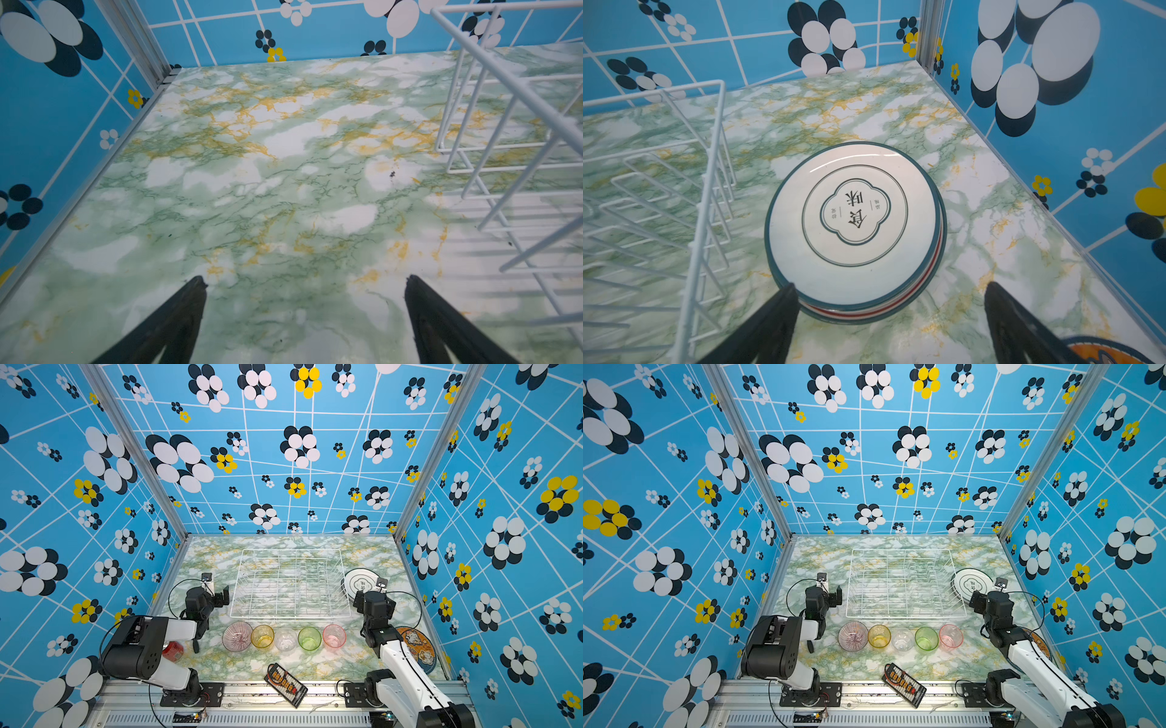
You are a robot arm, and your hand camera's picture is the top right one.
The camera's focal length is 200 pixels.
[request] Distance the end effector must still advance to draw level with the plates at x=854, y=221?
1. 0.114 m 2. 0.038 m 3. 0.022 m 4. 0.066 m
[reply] 1
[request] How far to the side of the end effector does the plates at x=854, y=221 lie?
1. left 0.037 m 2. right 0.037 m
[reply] 1
